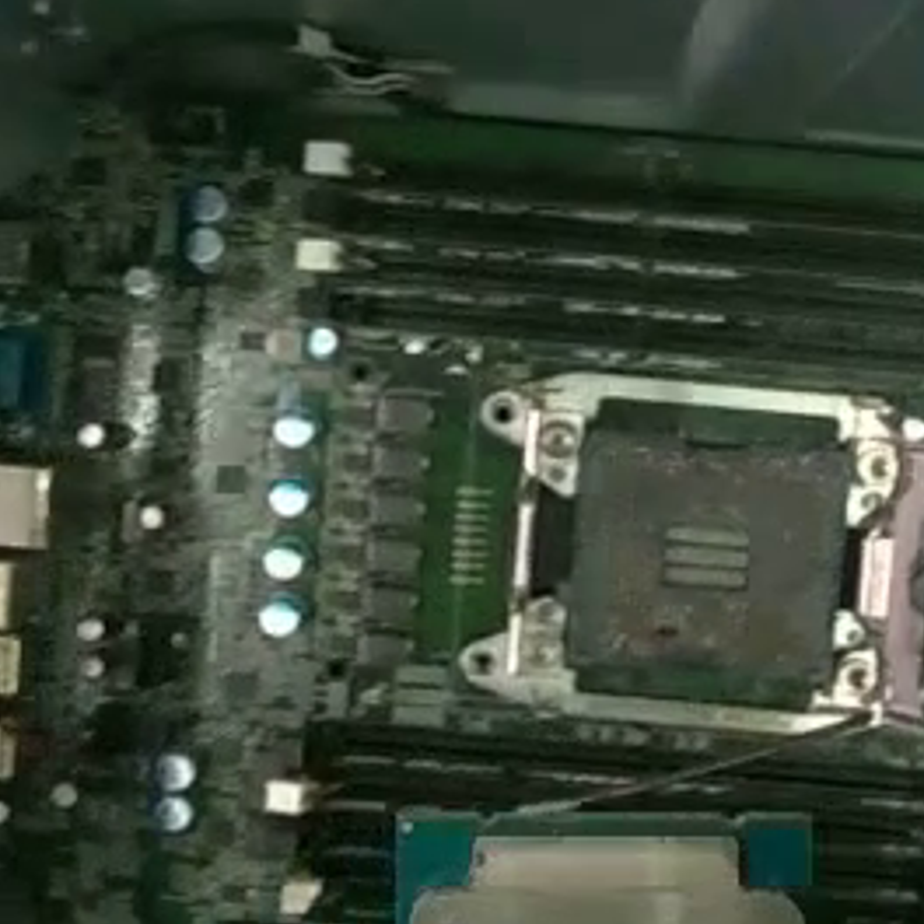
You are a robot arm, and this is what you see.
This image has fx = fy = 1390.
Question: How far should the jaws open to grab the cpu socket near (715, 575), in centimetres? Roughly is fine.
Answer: 9 cm

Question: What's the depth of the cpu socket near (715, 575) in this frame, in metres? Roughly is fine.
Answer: 0.31 m

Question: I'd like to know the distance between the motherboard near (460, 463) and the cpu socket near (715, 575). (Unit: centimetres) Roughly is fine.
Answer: 6 cm

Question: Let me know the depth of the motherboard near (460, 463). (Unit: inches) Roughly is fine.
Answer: 12 in

